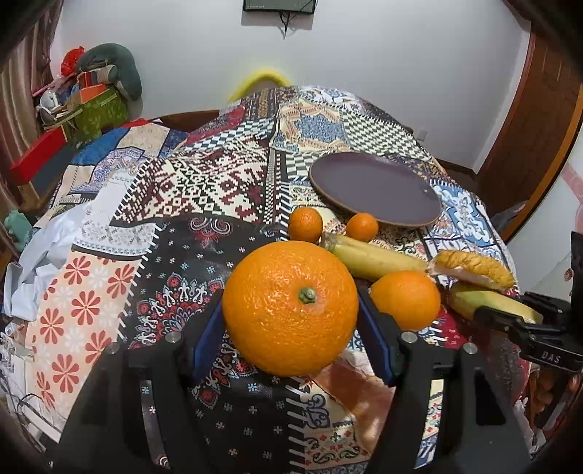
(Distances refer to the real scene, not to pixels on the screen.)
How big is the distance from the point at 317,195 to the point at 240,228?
0.350ft

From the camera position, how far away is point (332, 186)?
0.290 m

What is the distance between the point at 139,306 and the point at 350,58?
156.3cm

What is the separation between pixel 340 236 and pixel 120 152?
85.4cm

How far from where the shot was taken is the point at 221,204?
0.227 metres

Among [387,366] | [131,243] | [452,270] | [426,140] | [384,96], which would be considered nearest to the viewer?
[387,366]

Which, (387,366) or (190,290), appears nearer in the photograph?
(387,366)

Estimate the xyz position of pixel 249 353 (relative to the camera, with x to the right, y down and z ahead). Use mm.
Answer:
(-18, 49, 83)

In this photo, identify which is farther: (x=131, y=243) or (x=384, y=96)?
(x=384, y=96)

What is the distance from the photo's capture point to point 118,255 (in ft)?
0.637

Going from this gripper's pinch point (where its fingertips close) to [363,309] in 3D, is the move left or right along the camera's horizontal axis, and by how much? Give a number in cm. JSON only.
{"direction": "right", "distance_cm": 3.3}

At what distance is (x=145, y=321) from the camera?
5.54 inches

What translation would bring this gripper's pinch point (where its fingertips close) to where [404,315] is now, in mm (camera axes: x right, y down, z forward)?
(80, 22, 8)

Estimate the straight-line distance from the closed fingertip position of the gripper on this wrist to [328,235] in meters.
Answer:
0.081

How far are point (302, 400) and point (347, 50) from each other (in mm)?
1574

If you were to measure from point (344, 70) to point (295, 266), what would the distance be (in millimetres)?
1523

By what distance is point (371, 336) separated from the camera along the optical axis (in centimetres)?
8.3

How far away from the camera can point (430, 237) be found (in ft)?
0.819

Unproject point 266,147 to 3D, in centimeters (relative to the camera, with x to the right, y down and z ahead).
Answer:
(-4.5, -15.4, 36.8)

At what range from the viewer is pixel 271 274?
8.9 centimetres

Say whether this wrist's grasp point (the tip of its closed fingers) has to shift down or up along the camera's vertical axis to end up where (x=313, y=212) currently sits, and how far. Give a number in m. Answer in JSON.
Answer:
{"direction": "up", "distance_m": 0.057}

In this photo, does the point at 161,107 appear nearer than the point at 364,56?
No

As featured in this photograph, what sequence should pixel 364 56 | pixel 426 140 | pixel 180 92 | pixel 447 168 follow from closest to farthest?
pixel 364 56, pixel 180 92, pixel 426 140, pixel 447 168

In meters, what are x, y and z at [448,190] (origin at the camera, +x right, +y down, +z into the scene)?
(0.294, -0.084, 0.341)

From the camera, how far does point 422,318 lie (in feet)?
0.447

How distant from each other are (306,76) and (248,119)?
996mm

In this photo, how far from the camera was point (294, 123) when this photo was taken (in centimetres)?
44.5
